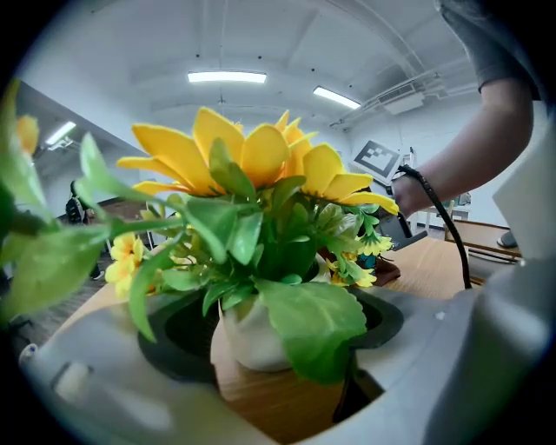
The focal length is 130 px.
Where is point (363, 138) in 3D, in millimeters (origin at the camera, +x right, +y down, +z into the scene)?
(2678, -2527, 3296)

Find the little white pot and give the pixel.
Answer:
(245, 338)

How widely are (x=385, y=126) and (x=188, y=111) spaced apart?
16.513ft

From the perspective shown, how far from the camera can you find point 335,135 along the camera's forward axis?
3.660 metres

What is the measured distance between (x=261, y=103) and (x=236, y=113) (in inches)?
25.95

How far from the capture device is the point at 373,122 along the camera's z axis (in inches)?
109.99

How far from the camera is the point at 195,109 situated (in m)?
2.108

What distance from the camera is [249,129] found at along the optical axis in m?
2.810

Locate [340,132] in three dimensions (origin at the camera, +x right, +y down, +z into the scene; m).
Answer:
(2.088, -2.921, 3.702)

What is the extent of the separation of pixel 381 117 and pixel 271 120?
10.251 ft

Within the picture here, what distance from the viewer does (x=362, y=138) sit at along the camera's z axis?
3319mm

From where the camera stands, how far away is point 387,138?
2634 mm

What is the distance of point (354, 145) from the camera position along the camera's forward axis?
3694mm

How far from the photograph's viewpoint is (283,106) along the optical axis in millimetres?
2594
